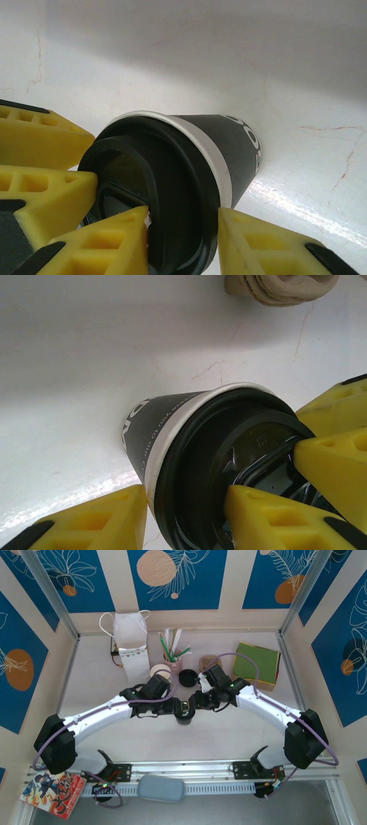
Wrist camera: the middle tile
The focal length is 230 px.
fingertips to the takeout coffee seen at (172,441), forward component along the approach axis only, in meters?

~0.009 m.

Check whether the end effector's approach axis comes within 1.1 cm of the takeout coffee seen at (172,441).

Nope.

